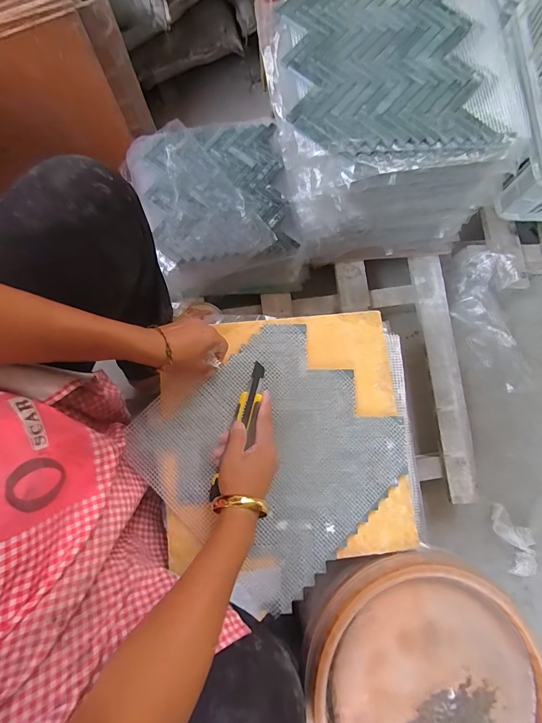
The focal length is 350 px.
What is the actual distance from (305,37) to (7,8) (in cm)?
49.4

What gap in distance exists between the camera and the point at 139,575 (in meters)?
0.36

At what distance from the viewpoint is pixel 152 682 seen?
0.26 metres

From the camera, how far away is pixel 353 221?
601 mm

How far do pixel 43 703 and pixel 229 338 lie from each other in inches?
15.99

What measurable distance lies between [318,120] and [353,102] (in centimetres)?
5.2

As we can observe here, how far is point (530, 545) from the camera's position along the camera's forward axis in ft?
2.35

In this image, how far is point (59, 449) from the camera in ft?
1.14

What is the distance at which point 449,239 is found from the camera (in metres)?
0.73

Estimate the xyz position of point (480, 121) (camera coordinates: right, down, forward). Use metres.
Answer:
(0.283, -0.323, 0.474)

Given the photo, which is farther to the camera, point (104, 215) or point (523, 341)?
point (523, 341)

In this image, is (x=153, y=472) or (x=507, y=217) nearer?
(x=153, y=472)

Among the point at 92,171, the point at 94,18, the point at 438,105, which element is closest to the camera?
the point at 92,171

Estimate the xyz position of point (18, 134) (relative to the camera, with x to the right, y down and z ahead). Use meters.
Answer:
(-0.508, -0.455, 0.702)

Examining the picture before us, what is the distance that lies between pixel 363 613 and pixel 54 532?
0.37m

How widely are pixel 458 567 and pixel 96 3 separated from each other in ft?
3.32

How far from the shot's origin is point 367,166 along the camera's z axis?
1.601ft

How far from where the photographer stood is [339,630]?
40.1cm

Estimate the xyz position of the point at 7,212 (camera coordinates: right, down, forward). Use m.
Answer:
(-0.264, -0.149, 0.349)

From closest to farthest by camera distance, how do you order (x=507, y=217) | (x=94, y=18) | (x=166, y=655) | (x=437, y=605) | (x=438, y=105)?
(x=166, y=655)
(x=437, y=605)
(x=438, y=105)
(x=94, y=18)
(x=507, y=217)

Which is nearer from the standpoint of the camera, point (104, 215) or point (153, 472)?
point (104, 215)

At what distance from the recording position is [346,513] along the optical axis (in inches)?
17.45

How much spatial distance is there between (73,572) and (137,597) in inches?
2.84
